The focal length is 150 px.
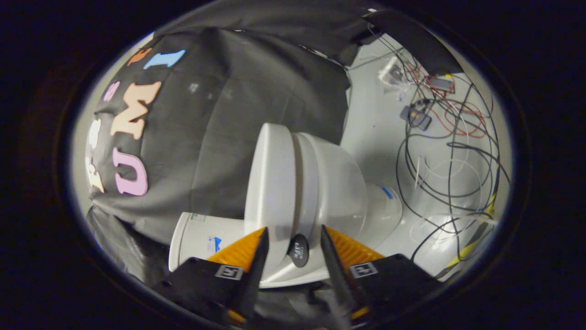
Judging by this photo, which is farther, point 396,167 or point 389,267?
point 396,167

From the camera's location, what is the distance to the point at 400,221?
31.6cm

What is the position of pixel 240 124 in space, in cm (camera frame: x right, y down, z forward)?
(-25.8, -24.1, 62.1)

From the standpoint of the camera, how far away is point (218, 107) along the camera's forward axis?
0.566 metres

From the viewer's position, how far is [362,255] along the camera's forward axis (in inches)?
3.31

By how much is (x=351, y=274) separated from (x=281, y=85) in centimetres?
80.5

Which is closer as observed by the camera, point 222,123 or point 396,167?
point 396,167

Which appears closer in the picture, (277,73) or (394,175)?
(394,175)

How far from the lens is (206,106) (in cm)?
54.3

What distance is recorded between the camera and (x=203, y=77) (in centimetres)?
48.6

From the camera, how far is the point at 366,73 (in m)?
0.577

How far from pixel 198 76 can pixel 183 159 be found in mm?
485

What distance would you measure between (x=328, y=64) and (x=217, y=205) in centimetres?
110.3

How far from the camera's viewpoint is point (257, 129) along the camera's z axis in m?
0.653

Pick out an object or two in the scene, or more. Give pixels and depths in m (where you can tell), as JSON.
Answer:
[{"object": "white floor", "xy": [375, 115], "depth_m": 0.514}, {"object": "bowl", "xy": [341, 183]}, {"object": "yellow cable", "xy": [471, 245]}, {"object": "tank", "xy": [197, 239], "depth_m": 0.369}, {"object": "seat", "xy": [304, 183]}]

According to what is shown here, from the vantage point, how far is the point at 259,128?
25.80 inches

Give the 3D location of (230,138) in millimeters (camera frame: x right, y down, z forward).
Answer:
(-301, -169, 622)

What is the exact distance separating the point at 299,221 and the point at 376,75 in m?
0.789
